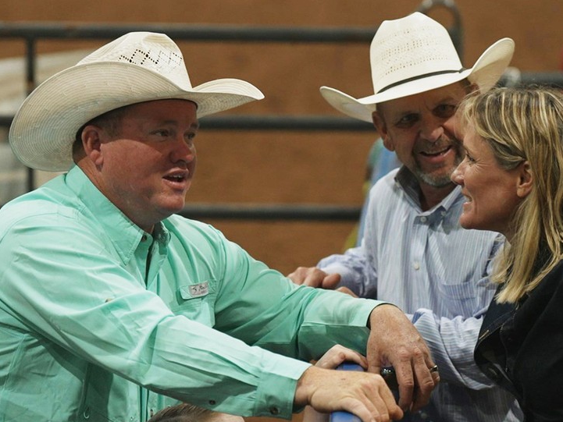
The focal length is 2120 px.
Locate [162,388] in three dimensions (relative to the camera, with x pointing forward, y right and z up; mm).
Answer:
(4801, -269, -401)

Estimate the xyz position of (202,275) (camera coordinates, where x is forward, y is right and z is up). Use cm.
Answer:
(598, -22, -18)

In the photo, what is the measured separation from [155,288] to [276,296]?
0.64 m

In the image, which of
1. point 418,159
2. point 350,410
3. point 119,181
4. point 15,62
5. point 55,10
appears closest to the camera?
point 350,410

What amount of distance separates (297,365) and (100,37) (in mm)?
6263

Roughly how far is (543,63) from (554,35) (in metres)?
1.85

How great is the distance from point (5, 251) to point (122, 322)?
44 centimetres

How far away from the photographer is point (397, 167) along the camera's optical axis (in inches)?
312

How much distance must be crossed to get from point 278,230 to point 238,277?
12.7m

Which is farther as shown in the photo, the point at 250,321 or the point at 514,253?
the point at 250,321

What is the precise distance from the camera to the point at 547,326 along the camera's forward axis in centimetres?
480

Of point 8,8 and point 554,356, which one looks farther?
point 8,8

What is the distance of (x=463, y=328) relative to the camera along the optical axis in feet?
18.5

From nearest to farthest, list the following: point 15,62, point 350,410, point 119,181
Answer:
point 350,410 → point 119,181 → point 15,62

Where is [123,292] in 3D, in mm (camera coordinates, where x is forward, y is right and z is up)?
(4964, -369, -190)

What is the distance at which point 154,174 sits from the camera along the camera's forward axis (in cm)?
544

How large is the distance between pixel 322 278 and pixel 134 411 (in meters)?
1.32

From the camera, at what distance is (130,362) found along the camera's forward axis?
4.82 metres

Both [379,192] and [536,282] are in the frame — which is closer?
[536,282]

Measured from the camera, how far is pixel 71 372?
526 cm

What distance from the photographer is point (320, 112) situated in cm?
2439

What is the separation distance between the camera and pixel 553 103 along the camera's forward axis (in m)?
5.03

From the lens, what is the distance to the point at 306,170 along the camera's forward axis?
22156mm
